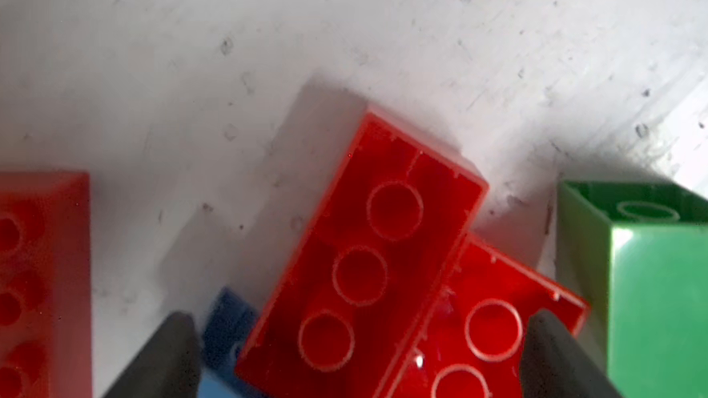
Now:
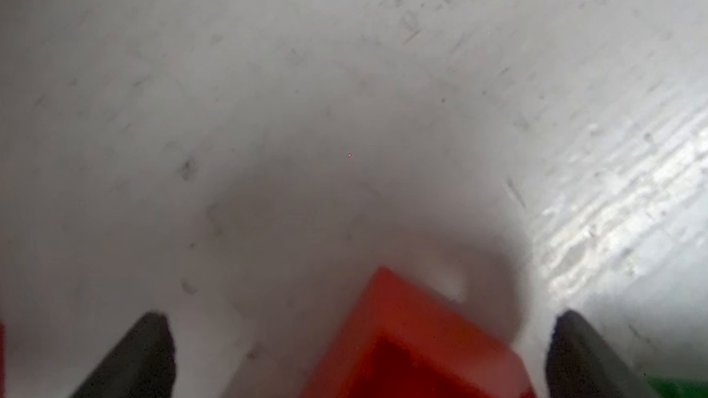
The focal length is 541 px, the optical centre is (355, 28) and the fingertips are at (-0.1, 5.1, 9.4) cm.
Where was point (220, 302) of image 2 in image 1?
[251, 145]
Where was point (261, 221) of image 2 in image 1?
[281, 82]
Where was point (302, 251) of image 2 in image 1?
[311, 103]
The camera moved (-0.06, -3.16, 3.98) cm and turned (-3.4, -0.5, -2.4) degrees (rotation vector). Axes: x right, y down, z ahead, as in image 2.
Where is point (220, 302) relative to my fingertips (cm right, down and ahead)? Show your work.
In image 1: (251, 145)
Lens distortion: small
With the camera's turn undone = (251, 145) rotated by (3.4, 0.5, 2.4) degrees = (253, 107)
Parallax in y = 107 - 302 = -195 px
Pixels from centre = 107 - 28 = 79 px
Depth = (focal length * move down - pixels from centre * move ahead) / parallax = (541 * (-3.16) - 79 * 3.98) / (-195) = (-1709.56 - 314.42) / (-195) = -2023.98 / (-195) = 10.4 cm
Right of the camera ≈ -2.6 cm
Down from the camera ≈ 4.9 cm
From the fingertips = (right, down, depth) - fingertips = (-2.6, 4.9, 10.4) - (-0.1, 5.1, 9.4) = (-2.5, -0.2, 1.0) cm
Between the fingers? maybe
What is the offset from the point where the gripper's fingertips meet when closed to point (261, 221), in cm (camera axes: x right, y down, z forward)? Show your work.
In image 1: (281, 82)
Lens distortion: small
With the camera's turn undone = (281, 82) rotated by (3.4, 0.5, 2.4) degrees = (285, 47)
Parallax in y = 47 - 221 = -174 px
Pixels from centre = 47 - 28 = 19 px
Depth = (focal length * move down - pixels from centre * move ahead) / parallax = (541 * (-3.16) - 19 * 3.98) / (-174) = (-1709.56 - 75.62) / (-174) = -1785.18 / (-174) = 10.3 cm
Right of the camera ≈ -1.8 cm
Down from the camera ≈ 3.4 cm
From the fingertips = (right, down, depth) - fingertips = (-1.8, 3.4, 10.3) - (-0.1, 5.1, 9.4) = (-1.7, -1.7, 0.9) cm
Between the fingers? no
